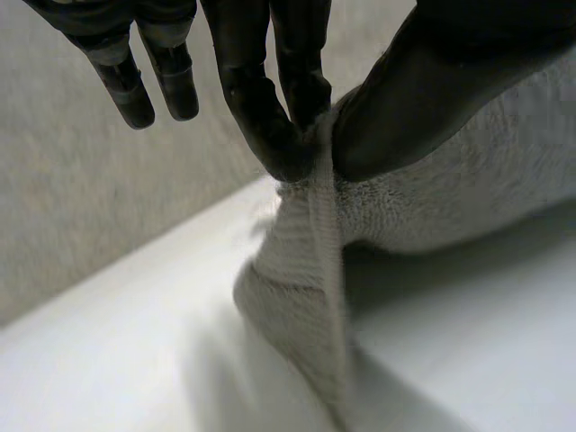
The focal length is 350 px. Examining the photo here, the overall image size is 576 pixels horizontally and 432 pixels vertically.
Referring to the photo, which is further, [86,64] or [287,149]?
[86,64]

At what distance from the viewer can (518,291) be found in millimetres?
187

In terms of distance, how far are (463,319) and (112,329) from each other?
335 millimetres

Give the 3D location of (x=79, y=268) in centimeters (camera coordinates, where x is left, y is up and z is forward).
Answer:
(34.7, -8.2, 58.2)

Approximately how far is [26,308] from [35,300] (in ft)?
0.06

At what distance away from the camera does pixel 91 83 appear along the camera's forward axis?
1.797 feet

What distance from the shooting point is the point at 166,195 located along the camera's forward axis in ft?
2.05

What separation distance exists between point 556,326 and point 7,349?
577 millimetres

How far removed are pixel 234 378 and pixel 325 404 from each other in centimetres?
7.0

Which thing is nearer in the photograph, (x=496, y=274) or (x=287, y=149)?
(x=287, y=149)

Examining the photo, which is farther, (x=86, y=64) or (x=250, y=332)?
(x=86, y=64)

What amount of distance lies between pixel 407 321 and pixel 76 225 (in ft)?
1.82

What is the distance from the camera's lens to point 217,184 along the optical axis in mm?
664

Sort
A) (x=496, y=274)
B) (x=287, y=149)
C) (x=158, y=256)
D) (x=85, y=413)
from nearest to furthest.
(x=287, y=149) → (x=496, y=274) → (x=85, y=413) → (x=158, y=256)

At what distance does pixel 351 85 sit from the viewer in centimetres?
76.2

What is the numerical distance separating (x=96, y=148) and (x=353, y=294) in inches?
19.96

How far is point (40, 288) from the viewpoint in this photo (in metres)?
0.56

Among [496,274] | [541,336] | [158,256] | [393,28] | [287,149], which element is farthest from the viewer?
[393,28]

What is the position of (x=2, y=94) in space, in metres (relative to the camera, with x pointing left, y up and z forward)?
(0.410, 0.179, 0.502)

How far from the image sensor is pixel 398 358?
182 mm

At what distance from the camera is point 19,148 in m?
0.52

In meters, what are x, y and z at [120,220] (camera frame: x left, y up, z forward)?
(0.287, -0.002, 0.598)

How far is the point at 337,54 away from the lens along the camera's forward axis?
0.73 meters
